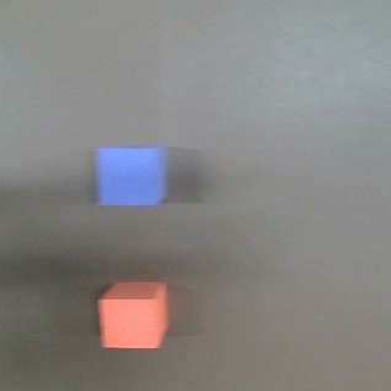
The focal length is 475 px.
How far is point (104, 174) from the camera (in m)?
0.490
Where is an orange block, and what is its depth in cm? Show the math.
Location: (132, 314)
Edge pixels: (133, 282), (133, 348)
Apparent size = 348 - 282 = 66 px
Physical size ≈ 7.8 cm
Depth = focal length * physical size / apparent size = 475 * 7.8 / 66 = 56.1 cm
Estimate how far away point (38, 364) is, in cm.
62.4
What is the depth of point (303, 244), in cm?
55.7
